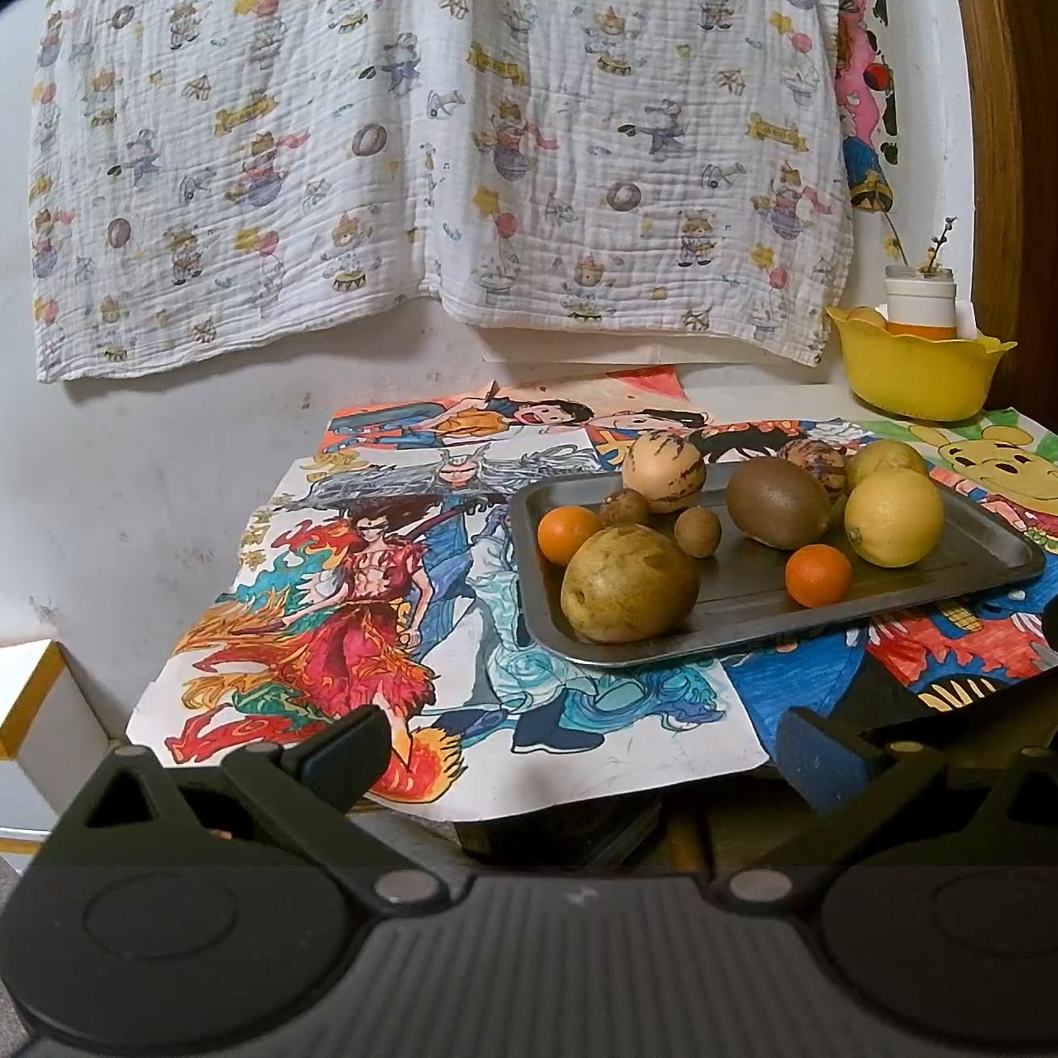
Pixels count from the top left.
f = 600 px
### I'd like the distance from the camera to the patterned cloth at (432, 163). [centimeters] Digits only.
47.0

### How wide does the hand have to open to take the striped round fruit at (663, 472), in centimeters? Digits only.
5.3

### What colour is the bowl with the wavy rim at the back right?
Bright yellow

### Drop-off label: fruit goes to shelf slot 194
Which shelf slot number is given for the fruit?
Slot 194

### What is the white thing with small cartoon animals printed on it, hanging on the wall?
It is a piece of cloth hung up like a curtain.

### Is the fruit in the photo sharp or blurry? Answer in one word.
Sharp

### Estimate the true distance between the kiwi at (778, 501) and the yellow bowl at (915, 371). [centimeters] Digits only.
33.7

